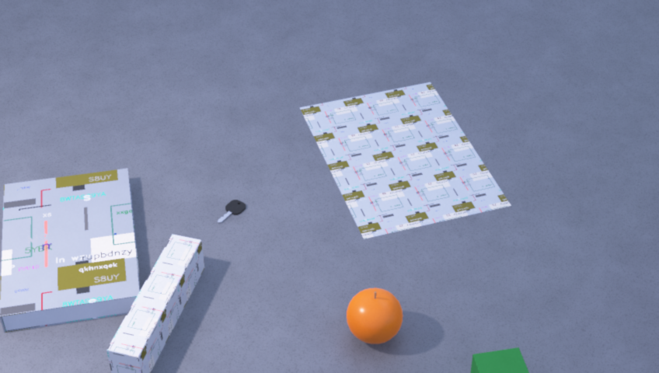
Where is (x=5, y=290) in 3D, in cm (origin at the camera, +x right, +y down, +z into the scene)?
(-39.1, 12.5, 132.6)

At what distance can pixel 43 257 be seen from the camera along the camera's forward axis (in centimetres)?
136.8

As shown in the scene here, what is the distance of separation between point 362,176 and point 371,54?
11.68 inches

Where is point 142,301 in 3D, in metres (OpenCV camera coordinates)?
(-0.218, 0.135, 1.282)

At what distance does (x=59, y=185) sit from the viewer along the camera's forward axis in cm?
147.1

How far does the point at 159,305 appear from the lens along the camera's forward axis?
1.278 m

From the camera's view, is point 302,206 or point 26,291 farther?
point 302,206

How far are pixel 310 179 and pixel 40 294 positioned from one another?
40.4cm

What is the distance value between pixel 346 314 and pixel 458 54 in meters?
0.612

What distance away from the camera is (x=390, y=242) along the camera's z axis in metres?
1.427

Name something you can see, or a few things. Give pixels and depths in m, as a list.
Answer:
- key [233, 209]: 1.471 m

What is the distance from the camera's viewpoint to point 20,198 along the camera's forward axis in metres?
1.451

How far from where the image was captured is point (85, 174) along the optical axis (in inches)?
58.55

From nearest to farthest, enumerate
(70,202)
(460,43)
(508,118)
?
(70,202), (508,118), (460,43)

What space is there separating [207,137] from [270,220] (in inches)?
7.97

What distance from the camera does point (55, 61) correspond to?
5.710 ft

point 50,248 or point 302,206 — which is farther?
point 302,206

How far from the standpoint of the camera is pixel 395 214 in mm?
1467
